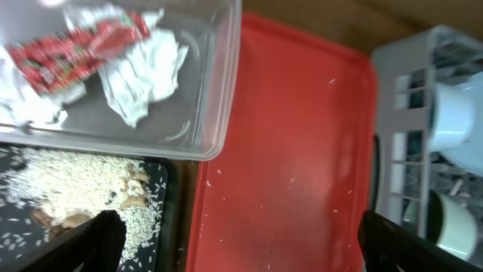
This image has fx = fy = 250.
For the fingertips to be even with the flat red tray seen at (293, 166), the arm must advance 10.0 inches.
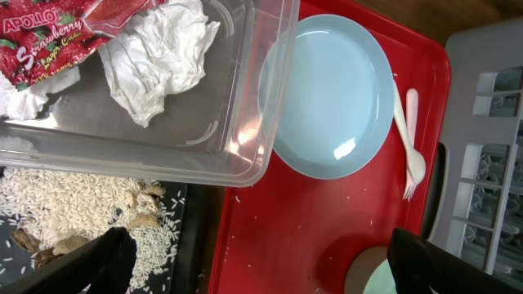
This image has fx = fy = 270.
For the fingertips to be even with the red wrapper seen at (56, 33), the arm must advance 5.5 inches.
